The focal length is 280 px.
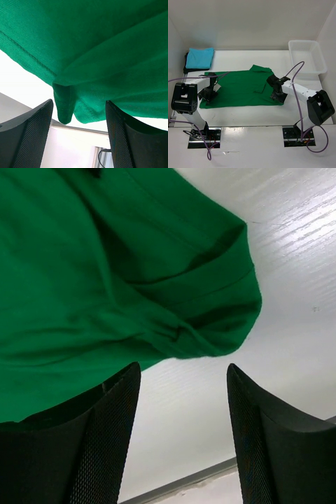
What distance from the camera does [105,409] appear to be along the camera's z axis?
9.2 centimetres

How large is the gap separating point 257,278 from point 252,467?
0.377 ft

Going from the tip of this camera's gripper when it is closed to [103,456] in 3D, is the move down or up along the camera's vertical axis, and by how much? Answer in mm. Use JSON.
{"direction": "down", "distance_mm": 21}

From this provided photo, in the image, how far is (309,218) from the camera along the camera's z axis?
0.14 m

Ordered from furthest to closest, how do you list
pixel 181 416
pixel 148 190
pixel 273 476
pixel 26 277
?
pixel 181 416 → pixel 26 277 → pixel 148 190 → pixel 273 476

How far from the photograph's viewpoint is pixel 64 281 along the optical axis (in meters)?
0.16

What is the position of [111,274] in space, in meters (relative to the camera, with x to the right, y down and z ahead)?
(-0.031, -0.034, 0.156)

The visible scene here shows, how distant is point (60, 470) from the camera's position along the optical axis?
63mm

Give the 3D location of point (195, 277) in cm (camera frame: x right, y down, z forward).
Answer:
(1.6, -3.4, 15.9)

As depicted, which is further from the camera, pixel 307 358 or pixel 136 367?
pixel 307 358

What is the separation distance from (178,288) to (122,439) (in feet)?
0.29

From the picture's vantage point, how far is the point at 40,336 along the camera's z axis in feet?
0.58

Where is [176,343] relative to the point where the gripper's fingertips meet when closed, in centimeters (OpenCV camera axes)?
(-0.2, -1.3, 2.9)

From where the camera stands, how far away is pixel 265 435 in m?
0.06

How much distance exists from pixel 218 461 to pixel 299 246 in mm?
214

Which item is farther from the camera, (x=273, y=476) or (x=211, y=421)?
(x=211, y=421)

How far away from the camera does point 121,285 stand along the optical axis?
0.16 meters

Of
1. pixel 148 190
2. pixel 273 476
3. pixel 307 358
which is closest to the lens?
pixel 273 476

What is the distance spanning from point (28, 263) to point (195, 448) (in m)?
0.20

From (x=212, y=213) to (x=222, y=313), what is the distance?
59 millimetres

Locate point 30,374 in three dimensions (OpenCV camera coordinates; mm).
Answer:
(-94, 26, 198)

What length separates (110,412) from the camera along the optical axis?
97 mm

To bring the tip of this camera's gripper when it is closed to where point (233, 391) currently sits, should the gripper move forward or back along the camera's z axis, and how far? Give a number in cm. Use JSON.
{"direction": "back", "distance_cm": 3.5}

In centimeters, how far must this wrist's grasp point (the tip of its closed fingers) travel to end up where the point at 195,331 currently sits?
3.4

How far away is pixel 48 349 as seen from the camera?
183mm

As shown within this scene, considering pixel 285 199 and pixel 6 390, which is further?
pixel 6 390

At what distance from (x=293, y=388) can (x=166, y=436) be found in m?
0.12
